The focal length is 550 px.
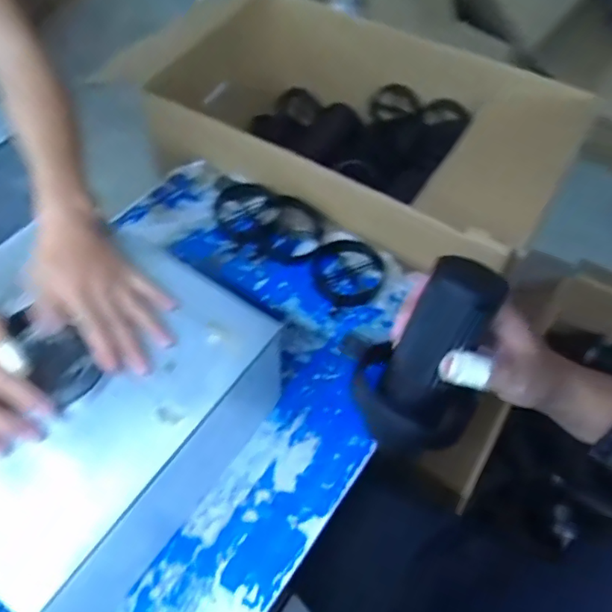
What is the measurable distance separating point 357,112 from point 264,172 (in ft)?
1.557

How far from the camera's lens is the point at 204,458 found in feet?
2.019

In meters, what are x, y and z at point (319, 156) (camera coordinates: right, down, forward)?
(0.032, -0.352, 1.284)

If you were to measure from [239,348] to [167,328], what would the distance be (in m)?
0.073

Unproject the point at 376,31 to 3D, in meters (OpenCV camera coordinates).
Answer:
(0.126, -0.489, 0.972)

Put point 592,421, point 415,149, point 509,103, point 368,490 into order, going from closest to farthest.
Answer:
point 592,421 < point 368,490 < point 509,103 < point 415,149

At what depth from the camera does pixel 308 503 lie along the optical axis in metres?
0.594

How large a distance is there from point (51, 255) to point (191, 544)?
0.321 m

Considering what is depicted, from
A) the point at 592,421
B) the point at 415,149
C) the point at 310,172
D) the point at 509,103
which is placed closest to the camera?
the point at 592,421

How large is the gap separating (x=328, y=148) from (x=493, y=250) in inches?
26.30

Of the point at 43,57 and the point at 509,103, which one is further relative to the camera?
the point at 509,103

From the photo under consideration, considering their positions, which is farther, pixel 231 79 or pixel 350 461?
pixel 231 79

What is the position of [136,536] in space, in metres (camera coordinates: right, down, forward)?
(-0.177, 0.241, 0.570)

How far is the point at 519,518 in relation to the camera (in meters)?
0.906

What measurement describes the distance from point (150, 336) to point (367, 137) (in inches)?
34.06

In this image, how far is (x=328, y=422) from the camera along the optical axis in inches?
25.32

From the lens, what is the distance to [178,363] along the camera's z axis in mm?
500

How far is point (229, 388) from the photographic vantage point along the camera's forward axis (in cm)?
49.6

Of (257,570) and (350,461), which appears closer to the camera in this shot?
(257,570)

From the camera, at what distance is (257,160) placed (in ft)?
2.618

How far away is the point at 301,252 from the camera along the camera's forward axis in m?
0.764

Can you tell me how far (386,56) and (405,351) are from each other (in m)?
0.748

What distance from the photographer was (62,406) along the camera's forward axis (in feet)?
1.556
